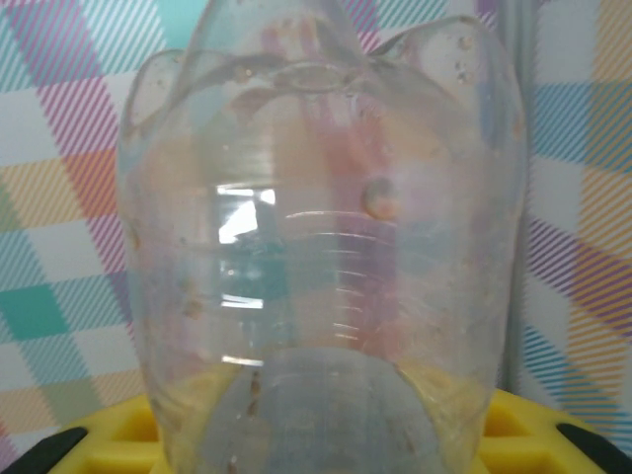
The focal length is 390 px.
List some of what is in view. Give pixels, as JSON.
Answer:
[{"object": "clear bottle", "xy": [326, 247]}]

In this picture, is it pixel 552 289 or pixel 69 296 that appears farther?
pixel 69 296

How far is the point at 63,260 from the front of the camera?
1.851 feet

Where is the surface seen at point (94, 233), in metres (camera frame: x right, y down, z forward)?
(-0.312, -0.007, 0.553)

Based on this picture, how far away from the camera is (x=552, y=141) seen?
47.1cm

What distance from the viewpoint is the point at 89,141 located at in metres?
0.509

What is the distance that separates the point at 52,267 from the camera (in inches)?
22.31

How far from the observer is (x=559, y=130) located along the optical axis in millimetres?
456

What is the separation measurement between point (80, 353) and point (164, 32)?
0.500 m

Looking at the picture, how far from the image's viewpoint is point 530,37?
0.472m

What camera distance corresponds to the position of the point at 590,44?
39.2 centimetres

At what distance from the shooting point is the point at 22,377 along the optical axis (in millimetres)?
627

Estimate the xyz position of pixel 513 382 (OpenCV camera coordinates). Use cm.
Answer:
(34.8, 24.8, 66.1)

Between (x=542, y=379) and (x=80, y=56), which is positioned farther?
(x=542, y=379)

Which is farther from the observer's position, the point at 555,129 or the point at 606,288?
the point at 555,129

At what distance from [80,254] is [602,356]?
2.290 feet

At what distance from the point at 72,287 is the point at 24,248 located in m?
0.085

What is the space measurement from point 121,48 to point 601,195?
0.578 meters
